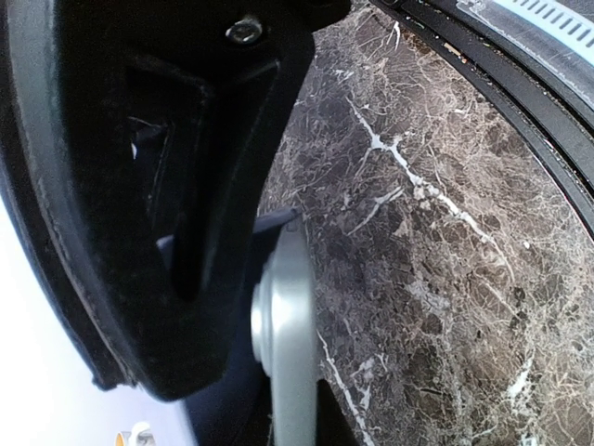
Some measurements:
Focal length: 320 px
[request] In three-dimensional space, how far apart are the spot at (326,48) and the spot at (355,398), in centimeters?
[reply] 48.0 cm
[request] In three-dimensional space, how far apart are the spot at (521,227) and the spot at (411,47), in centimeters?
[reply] 24.1 cm
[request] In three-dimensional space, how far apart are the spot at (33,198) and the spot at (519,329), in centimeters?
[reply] 22.9 cm
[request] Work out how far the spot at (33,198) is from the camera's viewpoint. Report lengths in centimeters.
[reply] 3.8 cm
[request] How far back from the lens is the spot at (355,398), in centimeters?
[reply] 23.6 cm
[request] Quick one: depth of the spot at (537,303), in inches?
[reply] 6.0 in
